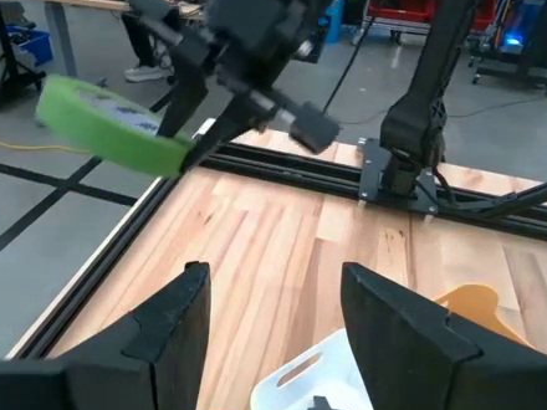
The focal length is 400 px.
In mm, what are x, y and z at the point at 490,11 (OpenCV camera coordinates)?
(1857, -1663, 3628)

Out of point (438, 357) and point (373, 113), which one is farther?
point (373, 113)

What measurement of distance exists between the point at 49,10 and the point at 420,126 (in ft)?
8.287

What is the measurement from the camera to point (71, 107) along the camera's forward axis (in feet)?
0.795

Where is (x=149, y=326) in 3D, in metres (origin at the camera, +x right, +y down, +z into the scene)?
(-0.022, 0.021, 0.068)

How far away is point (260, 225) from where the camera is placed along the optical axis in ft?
2.045

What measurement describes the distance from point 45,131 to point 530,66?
3806 millimetres

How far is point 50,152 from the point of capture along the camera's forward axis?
2.216 metres

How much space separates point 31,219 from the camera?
1.783 metres

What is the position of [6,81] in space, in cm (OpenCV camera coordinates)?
(-181.0, -84.0, 259.1)

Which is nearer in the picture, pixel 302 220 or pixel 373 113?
pixel 302 220

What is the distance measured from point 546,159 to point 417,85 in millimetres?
2553

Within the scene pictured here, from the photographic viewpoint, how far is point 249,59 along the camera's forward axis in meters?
0.273

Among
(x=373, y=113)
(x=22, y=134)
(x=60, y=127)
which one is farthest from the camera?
(x=373, y=113)

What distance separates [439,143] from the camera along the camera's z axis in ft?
2.086

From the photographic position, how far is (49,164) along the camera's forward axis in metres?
2.129

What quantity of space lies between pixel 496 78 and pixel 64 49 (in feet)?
11.564

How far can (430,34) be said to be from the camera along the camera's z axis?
54.7 cm

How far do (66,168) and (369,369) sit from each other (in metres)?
2.342

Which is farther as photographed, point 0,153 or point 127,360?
point 0,153

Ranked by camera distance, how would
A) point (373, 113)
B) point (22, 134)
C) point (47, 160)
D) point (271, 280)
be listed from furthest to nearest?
point (373, 113) > point (22, 134) > point (47, 160) > point (271, 280)

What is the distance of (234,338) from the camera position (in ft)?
1.511

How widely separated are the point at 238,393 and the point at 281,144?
498 mm
